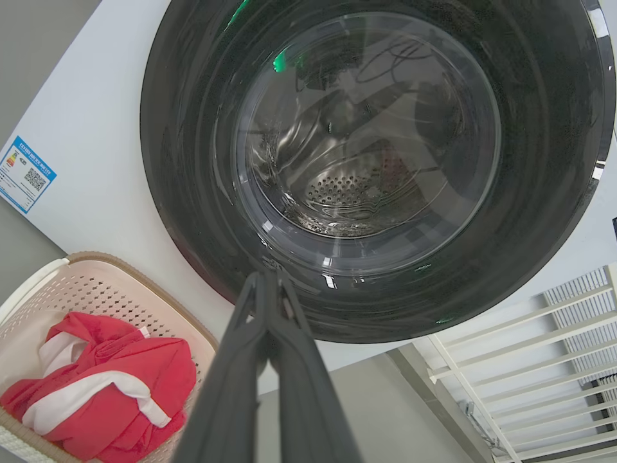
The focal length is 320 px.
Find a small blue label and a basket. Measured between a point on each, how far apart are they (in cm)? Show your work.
Small blue label: pixel (24, 175), depth ~ 41.4 cm
Basket: pixel (89, 283), depth ~ 41.7 cm
Gap across the image ~ 17.1 cm
Depth gap = 41.7 - 41.4 = 0.3 cm
Total distance = sqrt(gap across the image**2 + depth gap**2) = sqrt(17.1**2 + 0.3**2) = 17.1 cm
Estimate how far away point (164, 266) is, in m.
0.450
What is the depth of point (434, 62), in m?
0.300
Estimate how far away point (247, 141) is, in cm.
35.9
